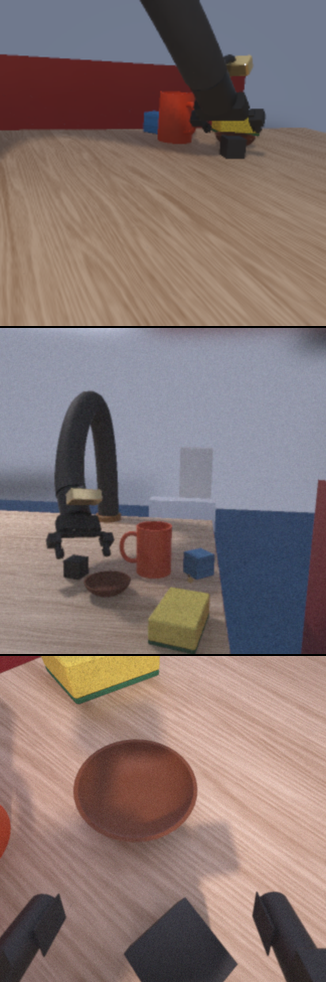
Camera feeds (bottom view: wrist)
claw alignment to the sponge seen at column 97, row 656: Left by 6 centimeters, up by 13 centimeters.
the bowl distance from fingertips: 10 centimeters.
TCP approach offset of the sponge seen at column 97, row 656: 16 centimeters.
